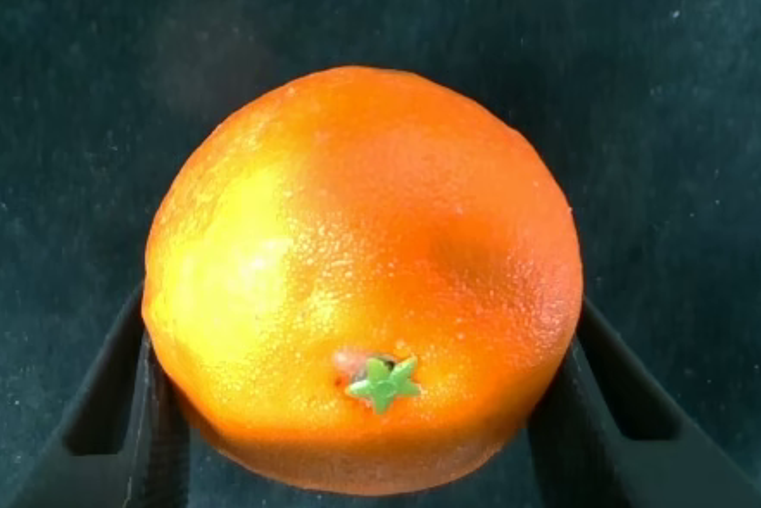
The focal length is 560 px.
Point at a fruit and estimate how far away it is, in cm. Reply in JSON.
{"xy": [363, 291], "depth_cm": 7.3}
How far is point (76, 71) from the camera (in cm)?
11.1
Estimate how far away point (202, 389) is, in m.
0.084
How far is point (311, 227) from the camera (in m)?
0.072
